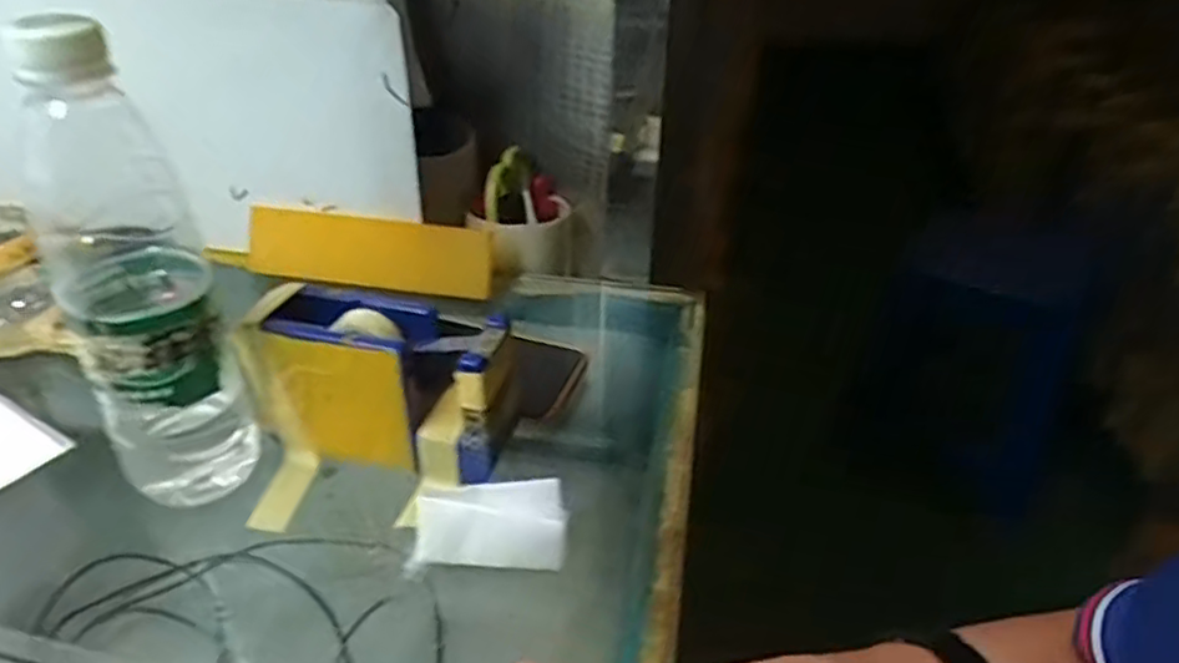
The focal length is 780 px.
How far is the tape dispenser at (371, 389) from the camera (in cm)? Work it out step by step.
Opposite edges: (245, 363), (514, 411)
Actual size ≈ 14.3 cm
Size in the image = √((514 − 245)² + (411 − 363)²) = 273 px
Depth = focal length × actual size ÷ size in the image = 780 × 14.3 ÷ 273 = 40.9 cm
